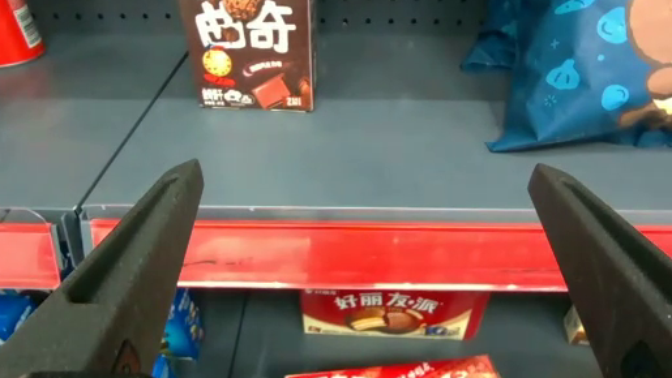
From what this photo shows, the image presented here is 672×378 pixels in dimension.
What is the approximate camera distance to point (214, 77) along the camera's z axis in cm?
33.0

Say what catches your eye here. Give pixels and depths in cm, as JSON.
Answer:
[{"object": "blue bag", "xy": [629, 51], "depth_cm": 24.8}, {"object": "brown box", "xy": [249, 26], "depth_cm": 30.5}]

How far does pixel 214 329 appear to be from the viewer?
2.140 ft

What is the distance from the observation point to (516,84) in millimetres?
307

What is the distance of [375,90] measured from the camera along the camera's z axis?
1.217 feet

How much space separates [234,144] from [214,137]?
0.018 m

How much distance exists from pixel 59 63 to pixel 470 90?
0.390 meters

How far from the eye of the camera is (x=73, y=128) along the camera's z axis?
32.5 centimetres

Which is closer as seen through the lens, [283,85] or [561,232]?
[561,232]

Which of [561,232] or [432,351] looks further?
[432,351]

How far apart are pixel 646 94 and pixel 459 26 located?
0.259m

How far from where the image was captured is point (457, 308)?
1.966ft

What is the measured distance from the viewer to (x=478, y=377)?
1.576 ft

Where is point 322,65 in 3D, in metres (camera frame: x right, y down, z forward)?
(-0.012, -0.119, 0.412)

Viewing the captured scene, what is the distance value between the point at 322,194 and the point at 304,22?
13.0cm

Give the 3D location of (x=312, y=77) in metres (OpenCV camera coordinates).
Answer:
(-0.018, -0.085, 0.327)

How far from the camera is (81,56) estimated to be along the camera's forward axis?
1.402ft

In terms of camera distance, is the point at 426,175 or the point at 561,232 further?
the point at 426,175
